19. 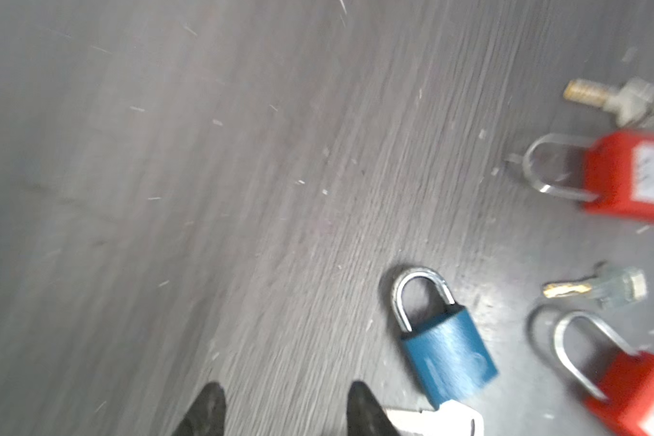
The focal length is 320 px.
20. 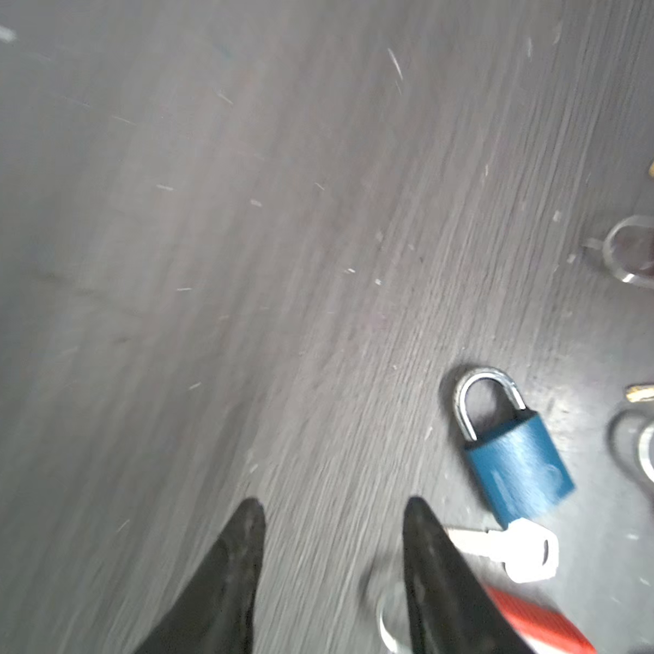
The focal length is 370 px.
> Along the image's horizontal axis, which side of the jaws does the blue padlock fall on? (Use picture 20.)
right
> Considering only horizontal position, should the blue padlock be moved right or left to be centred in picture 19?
left
